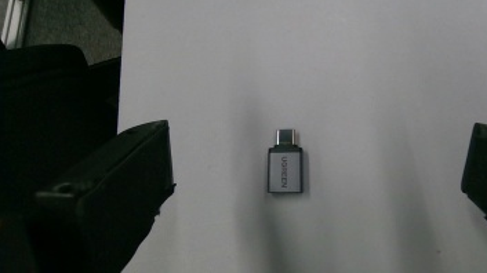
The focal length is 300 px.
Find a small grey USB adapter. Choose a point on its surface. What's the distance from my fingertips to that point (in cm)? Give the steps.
Where the fingertips would meet: pixel (310, 124), depth ≈ 11.2 cm
Small grey USB adapter: pixel (286, 153), depth ≈ 12.3 cm
Forward = object depth - fingertip depth = 12.3 - 11.2 = 1.1 cm
Right of the fingertips ≈ -0.9 cm
Down from the fingertips ≈ 1.3 cm
Total distance = sqrt(forward^2 + right^2 + down^2) = sqrt(1.1^2 + (-0.9)^2 + 1.3^2) = 1.9 cm
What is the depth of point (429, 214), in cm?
11.6
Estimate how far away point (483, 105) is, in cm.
12.6
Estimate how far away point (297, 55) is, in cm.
14.5
